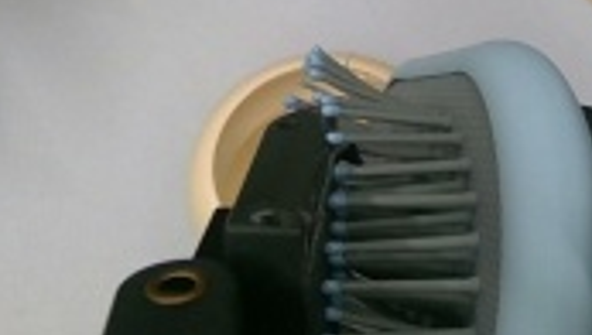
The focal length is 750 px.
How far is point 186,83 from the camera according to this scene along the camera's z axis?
0.41 metres

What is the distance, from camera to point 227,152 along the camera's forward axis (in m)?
0.28

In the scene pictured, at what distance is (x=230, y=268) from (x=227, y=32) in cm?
35.7

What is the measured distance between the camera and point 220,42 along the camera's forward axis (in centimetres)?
41.8

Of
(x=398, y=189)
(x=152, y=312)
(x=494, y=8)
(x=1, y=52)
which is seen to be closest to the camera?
(x=152, y=312)

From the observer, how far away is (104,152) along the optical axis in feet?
1.31

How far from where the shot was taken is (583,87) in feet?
1.23

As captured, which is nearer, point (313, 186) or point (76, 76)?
point (313, 186)

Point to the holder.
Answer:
[244, 148]

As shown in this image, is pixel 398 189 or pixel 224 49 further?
pixel 224 49

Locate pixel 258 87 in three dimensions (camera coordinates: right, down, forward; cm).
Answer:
(-1.4, -3.1, 28.5)

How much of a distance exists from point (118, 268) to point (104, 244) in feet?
0.05

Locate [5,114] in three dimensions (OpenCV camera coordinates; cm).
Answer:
(-15.5, -2.9, 41.8)

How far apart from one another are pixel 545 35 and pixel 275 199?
34.7 centimetres

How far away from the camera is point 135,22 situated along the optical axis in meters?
0.43

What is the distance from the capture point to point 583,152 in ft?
0.27

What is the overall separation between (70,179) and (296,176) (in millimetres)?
330

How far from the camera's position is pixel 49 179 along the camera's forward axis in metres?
0.40
